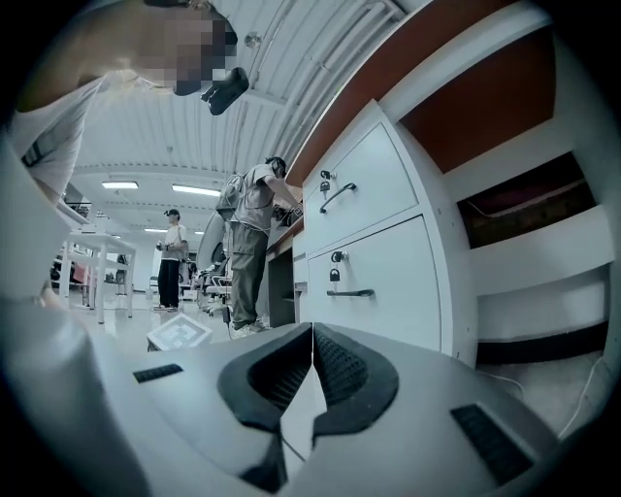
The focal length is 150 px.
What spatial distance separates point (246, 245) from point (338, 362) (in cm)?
100.2

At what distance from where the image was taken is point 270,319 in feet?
4.070

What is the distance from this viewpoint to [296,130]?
180.6 cm

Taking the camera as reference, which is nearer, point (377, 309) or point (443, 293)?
point (443, 293)

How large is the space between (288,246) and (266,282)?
2.033 feet

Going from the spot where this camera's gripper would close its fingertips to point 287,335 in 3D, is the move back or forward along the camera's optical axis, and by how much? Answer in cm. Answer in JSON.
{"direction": "back", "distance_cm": 1.9}

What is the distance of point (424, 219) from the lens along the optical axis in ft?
0.483

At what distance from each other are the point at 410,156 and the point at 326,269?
0.850 feet

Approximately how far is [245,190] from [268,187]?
0.567 feet

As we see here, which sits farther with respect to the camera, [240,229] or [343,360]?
[240,229]

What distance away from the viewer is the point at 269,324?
1.243 meters

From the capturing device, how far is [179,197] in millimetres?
3211

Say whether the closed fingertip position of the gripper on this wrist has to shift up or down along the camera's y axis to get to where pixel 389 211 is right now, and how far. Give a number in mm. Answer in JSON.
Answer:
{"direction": "up", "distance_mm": 107}

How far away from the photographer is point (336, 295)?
264 millimetres

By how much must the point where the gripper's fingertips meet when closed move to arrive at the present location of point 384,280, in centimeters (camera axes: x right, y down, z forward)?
(10.9, -0.9, 8.6)

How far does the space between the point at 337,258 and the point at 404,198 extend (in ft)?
0.474

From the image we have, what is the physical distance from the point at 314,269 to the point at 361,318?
17.5cm

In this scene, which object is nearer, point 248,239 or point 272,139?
point 248,239

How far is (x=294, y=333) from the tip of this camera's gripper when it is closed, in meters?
0.016

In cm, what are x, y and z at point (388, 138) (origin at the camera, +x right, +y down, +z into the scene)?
(12.1, -17.6, 18.5)

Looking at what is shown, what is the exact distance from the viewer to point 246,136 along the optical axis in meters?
2.130

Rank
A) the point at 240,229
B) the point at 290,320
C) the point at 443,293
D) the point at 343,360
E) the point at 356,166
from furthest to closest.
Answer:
the point at 290,320
the point at 240,229
the point at 356,166
the point at 443,293
the point at 343,360

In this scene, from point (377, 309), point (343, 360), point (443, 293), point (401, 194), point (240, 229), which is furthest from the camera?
point (240, 229)

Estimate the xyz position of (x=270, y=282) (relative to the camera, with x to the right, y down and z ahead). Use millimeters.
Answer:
(-389, 314, 1310)

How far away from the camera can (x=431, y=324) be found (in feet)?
0.419

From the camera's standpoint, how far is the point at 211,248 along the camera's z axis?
0.946m

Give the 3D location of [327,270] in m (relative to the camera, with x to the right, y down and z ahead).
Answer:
(0.033, 0.047, 0.320)
